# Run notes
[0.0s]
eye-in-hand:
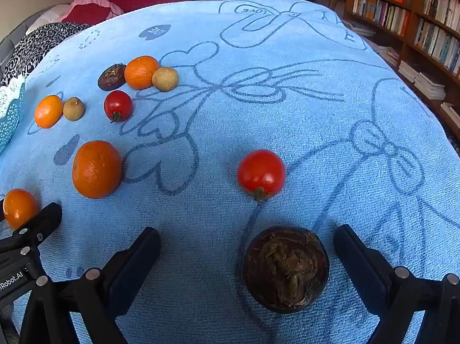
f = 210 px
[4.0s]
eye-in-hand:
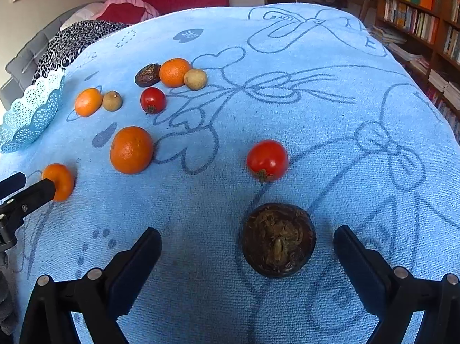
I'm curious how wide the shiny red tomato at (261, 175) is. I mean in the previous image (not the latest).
2.6 cm
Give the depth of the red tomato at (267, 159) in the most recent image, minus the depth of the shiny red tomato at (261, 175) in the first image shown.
2.2 cm
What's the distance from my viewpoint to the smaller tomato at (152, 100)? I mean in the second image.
19.2 cm
